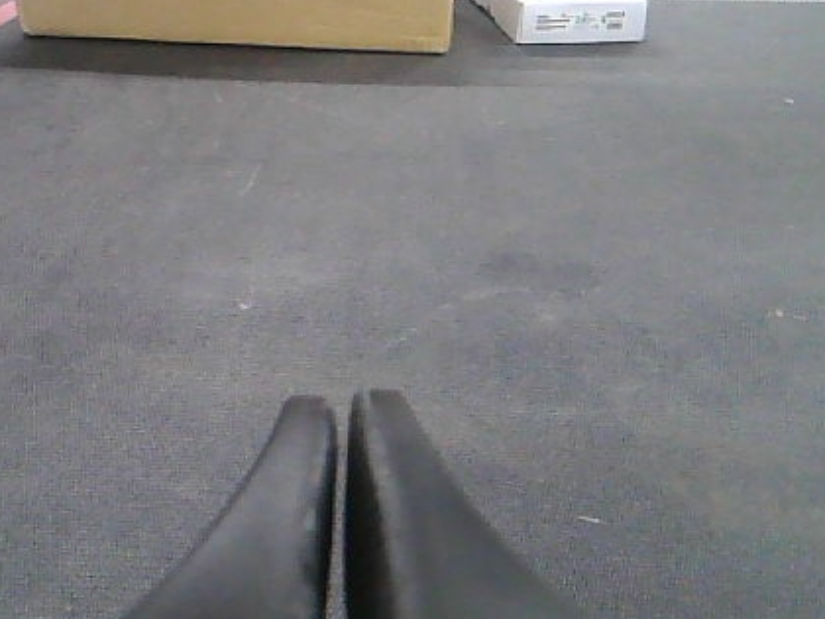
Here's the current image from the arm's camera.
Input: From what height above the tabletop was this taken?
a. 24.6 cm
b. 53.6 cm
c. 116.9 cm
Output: a.
